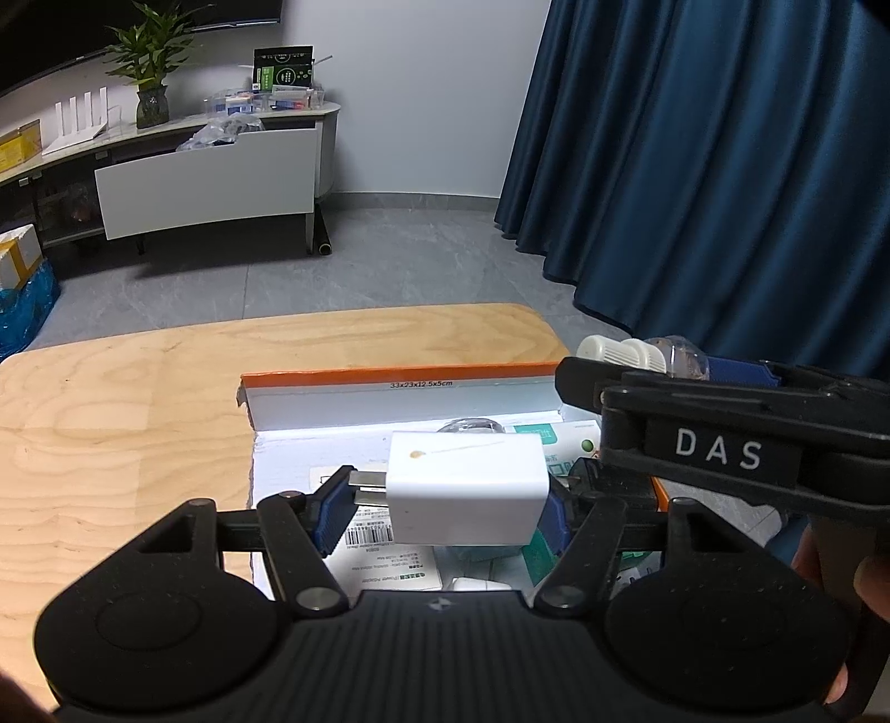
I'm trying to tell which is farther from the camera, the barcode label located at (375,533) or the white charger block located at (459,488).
the barcode label
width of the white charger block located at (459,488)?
4.5 centimeters
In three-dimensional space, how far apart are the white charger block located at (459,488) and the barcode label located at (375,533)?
8.3 centimeters
